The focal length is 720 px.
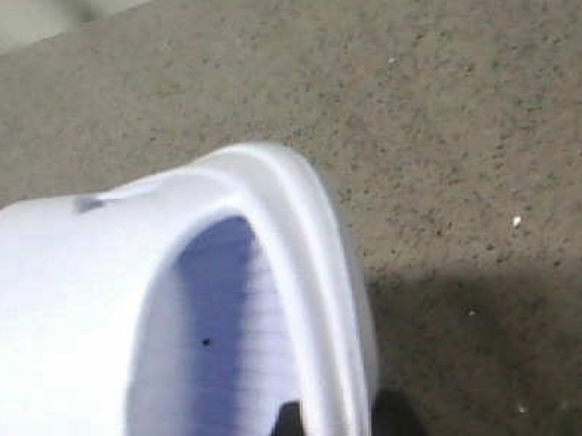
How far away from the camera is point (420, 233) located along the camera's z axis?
13.46 inches

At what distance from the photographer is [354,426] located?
0.324 feet

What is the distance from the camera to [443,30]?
410 millimetres

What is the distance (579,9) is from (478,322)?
0.174 m

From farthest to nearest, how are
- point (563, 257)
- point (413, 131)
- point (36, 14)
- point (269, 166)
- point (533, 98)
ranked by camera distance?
point (36, 14), point (413, 131), point (533, 98), point (563, 257), point (269, 166)

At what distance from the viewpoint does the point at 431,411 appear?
290 mm

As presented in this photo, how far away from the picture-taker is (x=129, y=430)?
0.410 ft

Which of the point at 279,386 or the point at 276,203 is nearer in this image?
the point at 276,203

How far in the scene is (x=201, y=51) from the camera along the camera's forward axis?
0.543m

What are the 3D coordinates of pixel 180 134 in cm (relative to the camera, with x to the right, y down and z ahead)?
(-7.4, -5.6, 50.0)

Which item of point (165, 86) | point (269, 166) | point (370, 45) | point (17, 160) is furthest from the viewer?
point (17, 160)

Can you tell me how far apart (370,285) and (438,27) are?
0.164 m

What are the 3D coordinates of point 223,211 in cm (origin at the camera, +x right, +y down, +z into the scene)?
(-1.2, -0.1, 13.1)

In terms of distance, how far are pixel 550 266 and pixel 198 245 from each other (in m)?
0.198

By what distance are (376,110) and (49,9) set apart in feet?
1.293

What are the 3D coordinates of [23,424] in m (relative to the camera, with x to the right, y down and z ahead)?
(-0.048, 0.038, 0.135)

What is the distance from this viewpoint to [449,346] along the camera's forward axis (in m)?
0.302

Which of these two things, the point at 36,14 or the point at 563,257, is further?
the point at 36,14

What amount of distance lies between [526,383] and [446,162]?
0.408 ft

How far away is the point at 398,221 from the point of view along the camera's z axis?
0.353 meters

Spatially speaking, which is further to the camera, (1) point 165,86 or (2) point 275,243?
(1) point 165,86

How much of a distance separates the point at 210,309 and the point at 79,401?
0.030 m

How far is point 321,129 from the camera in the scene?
0.422 metres
